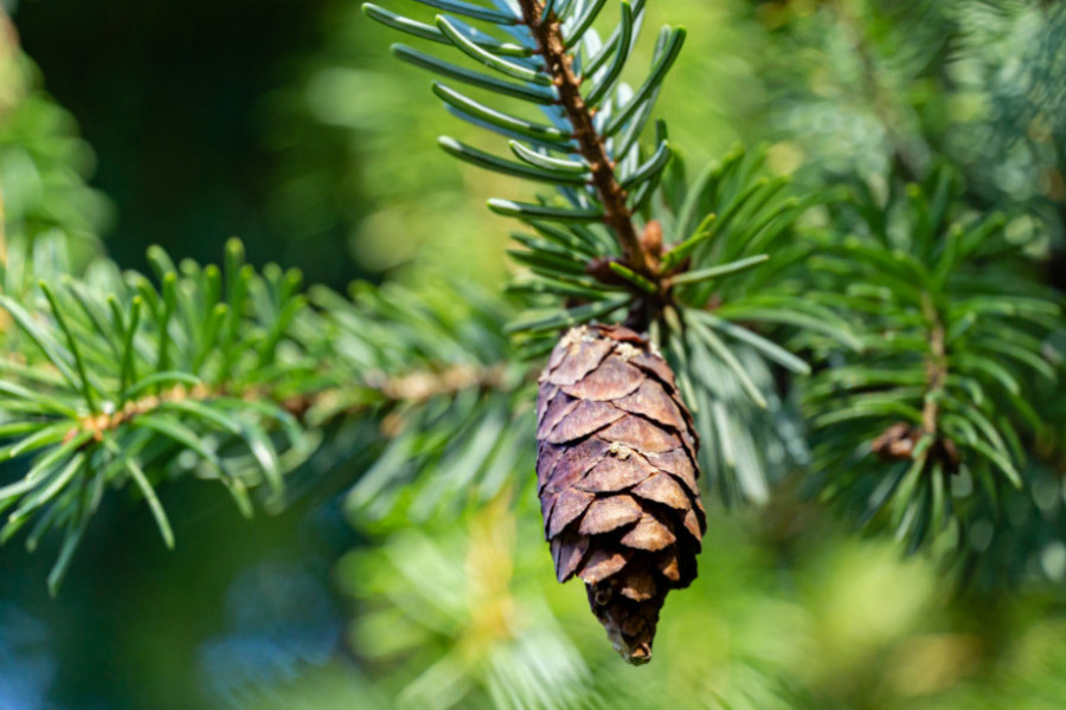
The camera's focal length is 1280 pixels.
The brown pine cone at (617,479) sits 0.171m from the camera.
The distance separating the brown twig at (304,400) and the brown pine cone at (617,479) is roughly 0.085m.
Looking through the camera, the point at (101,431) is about 0.200m away.
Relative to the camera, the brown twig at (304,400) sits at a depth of 0.236m.
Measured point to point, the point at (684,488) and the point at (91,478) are 0.097m apart.
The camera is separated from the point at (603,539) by 0.169m.
